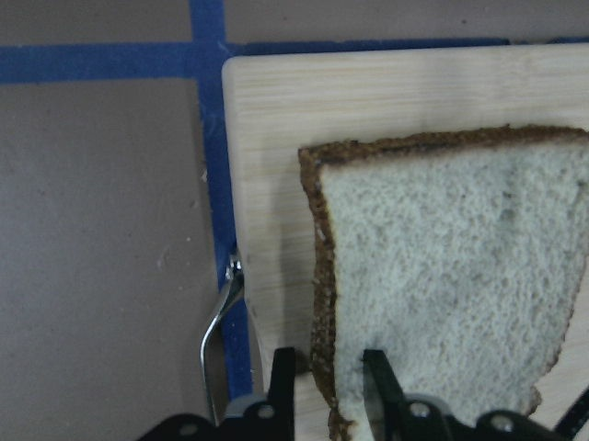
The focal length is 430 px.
depth of point x=40, y=53
[a] 11.9 centimeters
[b] 18.1 centimeters
[a] 11.9 centimeters
Please determine how far apart point x=162, y=88 and point x=218, y=208 are.
[a] 7.2 centimeters
[b] 4.2 centimeters
[b] 4.2 centimeters
depth from camera for point x=511, y=297
[a] 28.3 centimeters
[b] 15.8 centimeters
[c] 8.9 centimeters
[b] 15.8 centimeters
